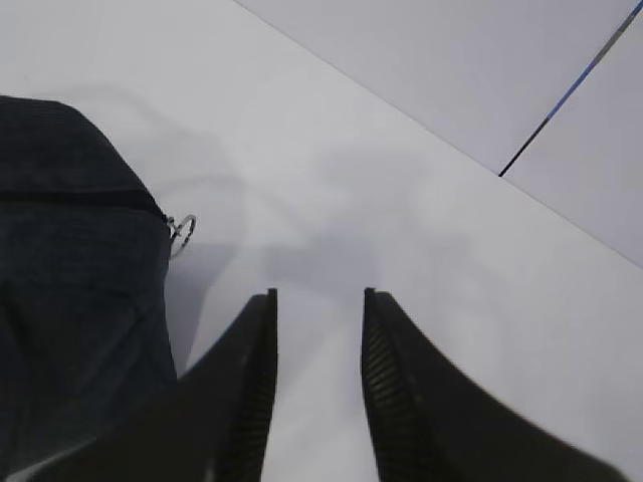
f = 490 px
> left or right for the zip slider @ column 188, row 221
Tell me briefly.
From the hand's current position, the zip slider @ column 188, row 221 is to the left.
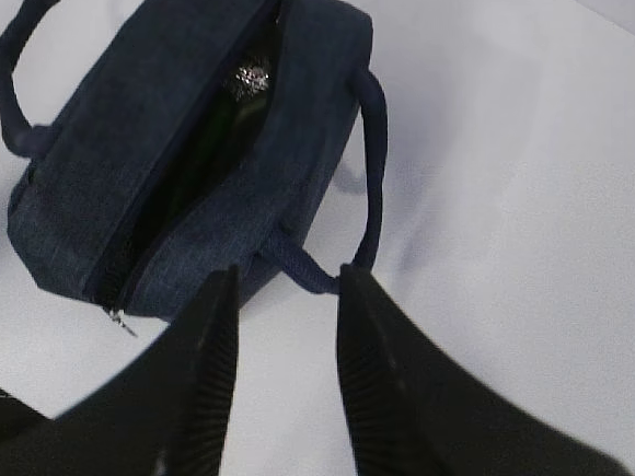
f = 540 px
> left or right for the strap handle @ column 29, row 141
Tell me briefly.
From the hand's current position, the strap handle @ column 29, row 141 is to the left.
